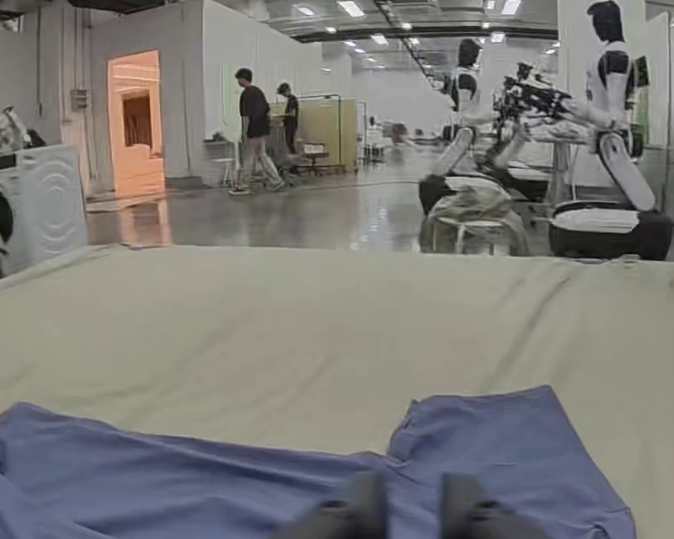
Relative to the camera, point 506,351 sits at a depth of 24.3 inches.
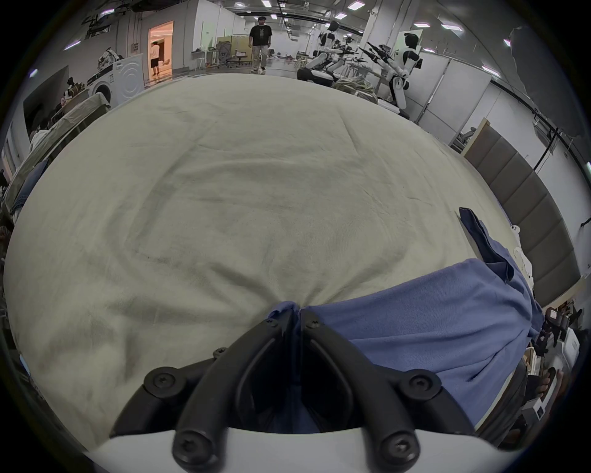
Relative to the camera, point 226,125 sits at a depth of 8.0 inches.
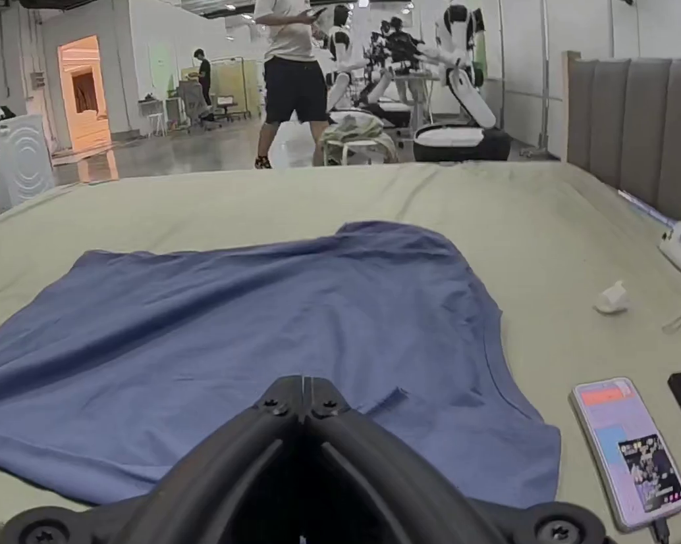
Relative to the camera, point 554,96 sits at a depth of 108.0 inches.
